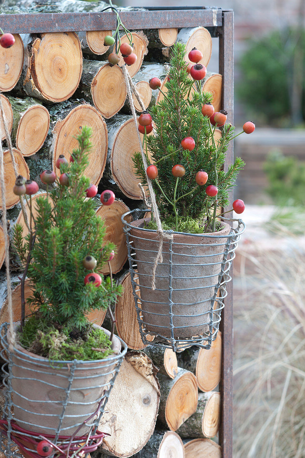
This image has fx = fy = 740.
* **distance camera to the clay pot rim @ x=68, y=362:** 78.1cm.
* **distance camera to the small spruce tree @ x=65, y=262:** 79.5cm.
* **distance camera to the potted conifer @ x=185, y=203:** 93.3cm.
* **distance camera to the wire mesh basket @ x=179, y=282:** 88.2cm.
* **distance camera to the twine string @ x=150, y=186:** 88.0cm.
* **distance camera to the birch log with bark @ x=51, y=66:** 88.5cm.
